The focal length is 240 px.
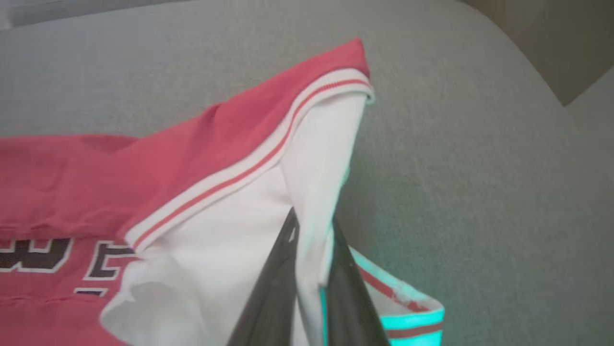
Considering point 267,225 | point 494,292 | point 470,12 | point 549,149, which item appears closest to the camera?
point 267,225

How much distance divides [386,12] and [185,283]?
1.187 ft

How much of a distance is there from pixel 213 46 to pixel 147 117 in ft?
0.347

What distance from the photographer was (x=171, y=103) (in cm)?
20.5

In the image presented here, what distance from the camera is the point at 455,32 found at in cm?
27.8

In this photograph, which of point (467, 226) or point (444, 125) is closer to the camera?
point (467, 226)

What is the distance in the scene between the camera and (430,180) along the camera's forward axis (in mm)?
182

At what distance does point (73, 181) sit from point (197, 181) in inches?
3.46

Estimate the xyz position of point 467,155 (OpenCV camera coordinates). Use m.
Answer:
(0.132, -0.030, 0.192)

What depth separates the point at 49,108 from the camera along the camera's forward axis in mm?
204

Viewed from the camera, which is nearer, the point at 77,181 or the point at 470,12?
the point at 77,181

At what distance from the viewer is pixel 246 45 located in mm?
244

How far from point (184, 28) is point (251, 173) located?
0.239 metres

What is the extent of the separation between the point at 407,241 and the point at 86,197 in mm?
214

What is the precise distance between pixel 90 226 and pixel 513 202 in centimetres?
29.3

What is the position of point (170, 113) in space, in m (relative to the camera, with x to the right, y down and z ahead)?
(-0.117, -0.068, 0.201)

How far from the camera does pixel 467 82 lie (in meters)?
0.231

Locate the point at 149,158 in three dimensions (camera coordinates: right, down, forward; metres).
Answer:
(-0.106, -0.022, 0.157)

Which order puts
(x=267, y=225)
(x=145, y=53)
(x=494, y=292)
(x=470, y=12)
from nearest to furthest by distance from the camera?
(x=267, y=225)
(x=494, y=292)
(x=145, y=53)
(x=470, y=12)

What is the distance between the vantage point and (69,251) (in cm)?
14.7

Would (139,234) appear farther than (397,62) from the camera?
No

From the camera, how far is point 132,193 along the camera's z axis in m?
0.148

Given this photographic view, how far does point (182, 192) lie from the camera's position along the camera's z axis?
5.51 inches
